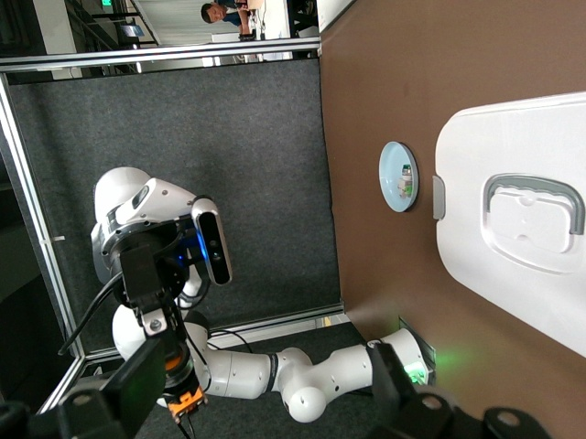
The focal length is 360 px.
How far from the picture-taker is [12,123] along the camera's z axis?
1.24m

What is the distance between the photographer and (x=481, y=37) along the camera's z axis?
1.927 ft

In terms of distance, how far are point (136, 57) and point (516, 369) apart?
57.91 inches

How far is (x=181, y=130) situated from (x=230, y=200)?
355 millimetres

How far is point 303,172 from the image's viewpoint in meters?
1.59

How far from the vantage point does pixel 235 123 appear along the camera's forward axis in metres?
1.49

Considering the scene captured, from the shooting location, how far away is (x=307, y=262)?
1.69 m

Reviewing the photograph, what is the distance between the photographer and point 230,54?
4.555ft

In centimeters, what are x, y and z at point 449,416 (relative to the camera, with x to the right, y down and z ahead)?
(4.3, 5.5, 9.9)

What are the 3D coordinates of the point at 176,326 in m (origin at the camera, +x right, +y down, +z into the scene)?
(-0.113, 0.100, 0.334)

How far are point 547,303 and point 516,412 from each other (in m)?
0.33

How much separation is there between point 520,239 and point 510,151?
9.4 centimetres

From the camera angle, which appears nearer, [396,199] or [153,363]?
[153,363]

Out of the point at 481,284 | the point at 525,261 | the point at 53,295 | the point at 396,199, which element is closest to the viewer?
the point at 525,261

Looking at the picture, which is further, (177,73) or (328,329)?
(328,329)

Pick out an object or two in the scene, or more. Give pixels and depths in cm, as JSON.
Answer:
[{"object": "box", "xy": [513, 229], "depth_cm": 38.4}, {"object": "blue plate", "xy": [397, 176], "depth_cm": 91.7}, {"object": "orange switch", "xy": [182, 401], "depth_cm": 35.9}]

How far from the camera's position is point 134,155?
1450mm

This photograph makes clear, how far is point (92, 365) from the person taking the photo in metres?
1.52
